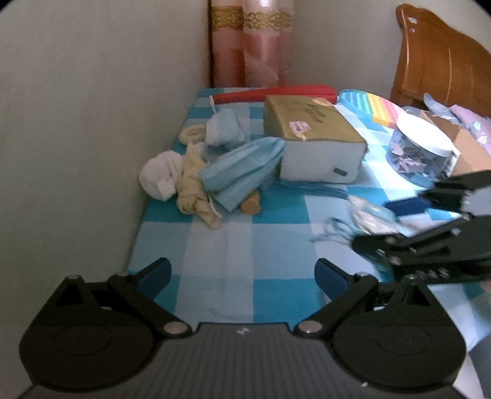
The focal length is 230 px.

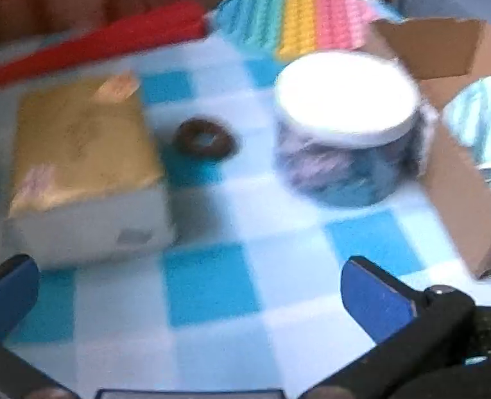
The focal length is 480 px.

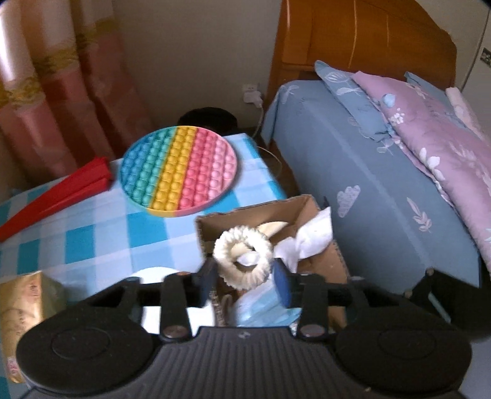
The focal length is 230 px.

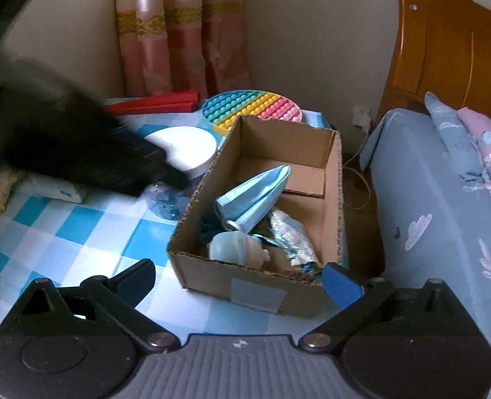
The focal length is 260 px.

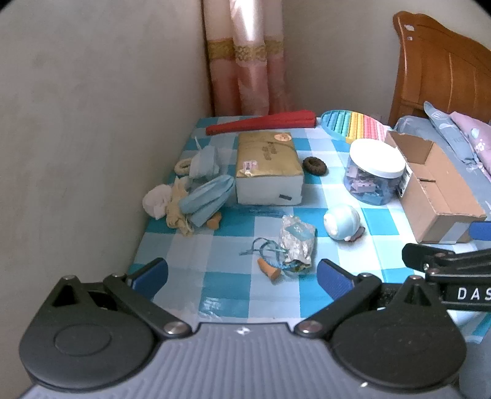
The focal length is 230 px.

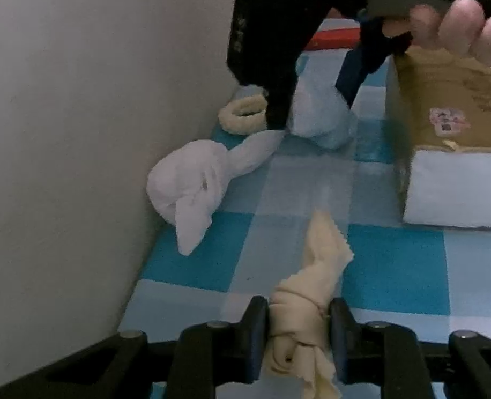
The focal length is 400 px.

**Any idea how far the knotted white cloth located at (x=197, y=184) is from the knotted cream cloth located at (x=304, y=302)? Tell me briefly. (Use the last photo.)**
That's roughly 0.100 m.

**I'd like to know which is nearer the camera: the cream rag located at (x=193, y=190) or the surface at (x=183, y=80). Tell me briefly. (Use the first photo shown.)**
The cream rag located at (x=193, y=190).

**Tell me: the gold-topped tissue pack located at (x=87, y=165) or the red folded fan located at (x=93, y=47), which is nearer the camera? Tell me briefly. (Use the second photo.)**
Pretty sure it's the gold-topped tissue pack.

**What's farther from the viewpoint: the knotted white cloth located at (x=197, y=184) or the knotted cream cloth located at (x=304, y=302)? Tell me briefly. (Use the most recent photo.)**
My answer is the knotted white cloth.

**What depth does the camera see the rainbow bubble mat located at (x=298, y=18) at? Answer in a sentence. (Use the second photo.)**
The camera is 0.527 m from the rainbow bubble mat located at (x=298, y=18).

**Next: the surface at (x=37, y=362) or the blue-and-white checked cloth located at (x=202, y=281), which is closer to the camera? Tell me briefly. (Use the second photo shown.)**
Should be the surface at (x=37, y=362).

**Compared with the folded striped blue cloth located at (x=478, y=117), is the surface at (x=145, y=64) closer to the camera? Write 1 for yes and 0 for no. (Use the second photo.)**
0

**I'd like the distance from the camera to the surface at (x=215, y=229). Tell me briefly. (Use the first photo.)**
That's 0.205 m.

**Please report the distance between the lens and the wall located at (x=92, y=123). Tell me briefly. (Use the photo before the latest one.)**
Maybe 0.195 m.

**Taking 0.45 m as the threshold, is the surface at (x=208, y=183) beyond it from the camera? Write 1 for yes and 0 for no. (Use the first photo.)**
0

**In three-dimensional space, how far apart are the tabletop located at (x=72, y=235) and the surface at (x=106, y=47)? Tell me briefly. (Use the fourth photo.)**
Roughly 0.567 m.

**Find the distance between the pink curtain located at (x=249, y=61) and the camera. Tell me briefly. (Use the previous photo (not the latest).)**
Close to 0.538 m.

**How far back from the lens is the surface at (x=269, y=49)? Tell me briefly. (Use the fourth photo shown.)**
1.032 m or so.

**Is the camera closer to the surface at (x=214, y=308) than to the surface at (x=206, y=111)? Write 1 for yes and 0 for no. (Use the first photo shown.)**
1

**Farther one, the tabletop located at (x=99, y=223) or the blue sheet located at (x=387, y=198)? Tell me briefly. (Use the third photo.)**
Looks like the blue sheet.

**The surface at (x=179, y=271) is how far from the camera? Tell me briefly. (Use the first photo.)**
Its depth is about 0.174 m.

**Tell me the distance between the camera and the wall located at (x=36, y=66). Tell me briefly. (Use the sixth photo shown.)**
It's 0.128 m away.

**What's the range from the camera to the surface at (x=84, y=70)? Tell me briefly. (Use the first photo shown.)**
The surface at (x=84, y=70) sits about 0.100 m away.

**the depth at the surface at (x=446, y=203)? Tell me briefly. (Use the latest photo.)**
The depth is 0.192 m.

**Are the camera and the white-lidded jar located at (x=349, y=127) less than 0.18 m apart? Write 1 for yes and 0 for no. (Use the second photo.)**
0

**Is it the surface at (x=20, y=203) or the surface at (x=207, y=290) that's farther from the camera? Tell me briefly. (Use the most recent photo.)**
The surface at (x=207, y=290) lies farther out.

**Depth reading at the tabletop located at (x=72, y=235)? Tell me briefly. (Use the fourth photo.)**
It's 0.276 m away.

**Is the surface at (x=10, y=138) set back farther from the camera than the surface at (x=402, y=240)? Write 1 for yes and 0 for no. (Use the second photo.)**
1

